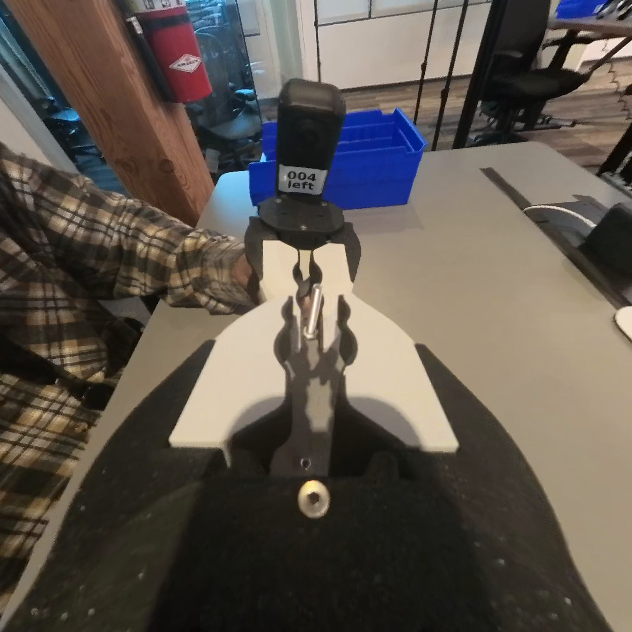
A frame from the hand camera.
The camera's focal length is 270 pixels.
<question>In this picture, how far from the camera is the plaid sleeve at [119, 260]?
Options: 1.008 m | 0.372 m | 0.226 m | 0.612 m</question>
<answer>0.372 m</answer>
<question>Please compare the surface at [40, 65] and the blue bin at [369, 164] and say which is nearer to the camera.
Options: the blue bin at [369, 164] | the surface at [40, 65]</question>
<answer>the blue bin at [369, 164]</answer>
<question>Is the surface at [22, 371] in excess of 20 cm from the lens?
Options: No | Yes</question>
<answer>Yes</answer>
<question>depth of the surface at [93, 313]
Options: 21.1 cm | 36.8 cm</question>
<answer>36.8 cm</answer>
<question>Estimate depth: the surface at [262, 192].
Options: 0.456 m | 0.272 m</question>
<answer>0.456 m</answer>
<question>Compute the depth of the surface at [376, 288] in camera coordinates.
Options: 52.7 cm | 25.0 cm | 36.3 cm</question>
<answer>36.3 cm</answer>
